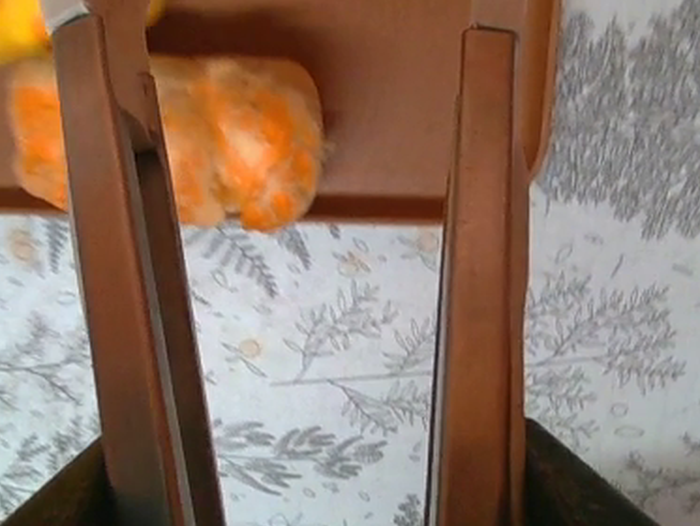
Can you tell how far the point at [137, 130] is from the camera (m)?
0.089 metres

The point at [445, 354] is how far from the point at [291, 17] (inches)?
8.5 inches

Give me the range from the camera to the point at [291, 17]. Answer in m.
0.265 metres

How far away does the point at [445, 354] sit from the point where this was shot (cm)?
7.8 centimetres

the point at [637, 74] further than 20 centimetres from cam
yes

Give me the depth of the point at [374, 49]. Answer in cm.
26.8 centimetres

